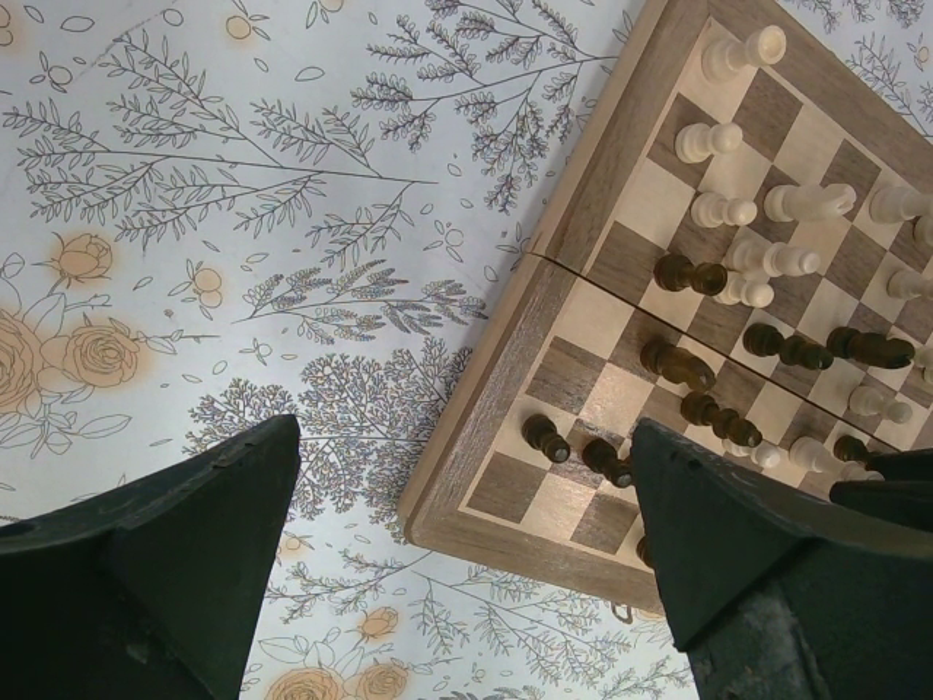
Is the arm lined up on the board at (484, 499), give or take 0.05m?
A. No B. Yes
A.
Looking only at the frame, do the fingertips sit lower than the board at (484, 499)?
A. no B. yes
A.
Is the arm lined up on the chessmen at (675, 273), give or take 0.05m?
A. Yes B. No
B.
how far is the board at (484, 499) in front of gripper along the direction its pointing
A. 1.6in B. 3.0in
A.
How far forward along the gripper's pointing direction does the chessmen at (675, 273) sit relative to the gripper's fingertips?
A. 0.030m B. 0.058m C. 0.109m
C.
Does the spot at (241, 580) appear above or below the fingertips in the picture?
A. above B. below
B.
